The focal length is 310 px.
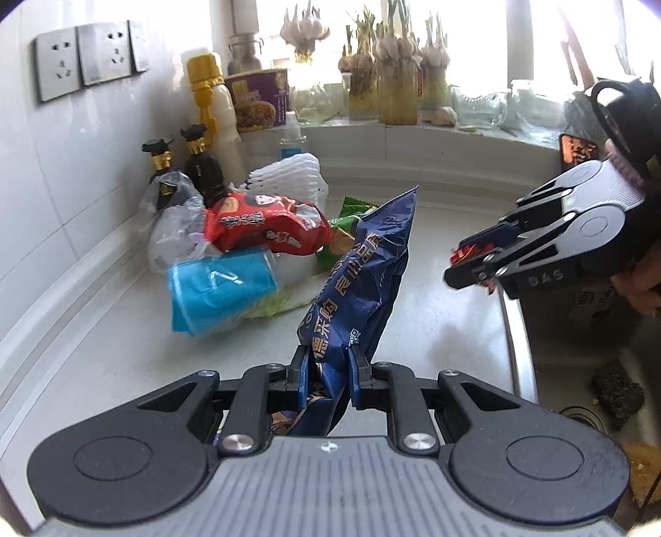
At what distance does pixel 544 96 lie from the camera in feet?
0.910

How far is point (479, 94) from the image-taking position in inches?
11.86

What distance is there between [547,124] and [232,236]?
16.95 inches

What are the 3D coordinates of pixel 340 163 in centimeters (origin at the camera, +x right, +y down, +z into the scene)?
(2.4, -15.5, 38.2)

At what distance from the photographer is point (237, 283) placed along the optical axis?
20.7 centimetres

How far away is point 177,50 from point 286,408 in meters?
0.445

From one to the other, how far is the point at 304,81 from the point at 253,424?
0.431 metres

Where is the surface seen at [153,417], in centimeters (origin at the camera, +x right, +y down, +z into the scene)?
(-4.3, 3.5, 6.3)

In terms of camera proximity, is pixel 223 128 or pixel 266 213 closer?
pixel 266 213

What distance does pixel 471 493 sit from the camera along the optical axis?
1.64 inches

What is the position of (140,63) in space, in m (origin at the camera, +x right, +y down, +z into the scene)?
(-0.209, -0.250, 0.235)

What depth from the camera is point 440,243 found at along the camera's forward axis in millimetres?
293

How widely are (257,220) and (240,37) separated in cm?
33.7

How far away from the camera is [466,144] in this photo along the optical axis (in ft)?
1.043

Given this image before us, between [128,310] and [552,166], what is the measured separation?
52.8cm

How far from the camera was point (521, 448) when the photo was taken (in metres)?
0.050

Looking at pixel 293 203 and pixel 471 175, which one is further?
pixel 471 175

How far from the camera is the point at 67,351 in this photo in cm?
20.9

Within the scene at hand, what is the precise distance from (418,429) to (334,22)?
18.22 inches

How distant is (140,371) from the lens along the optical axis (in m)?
0.198
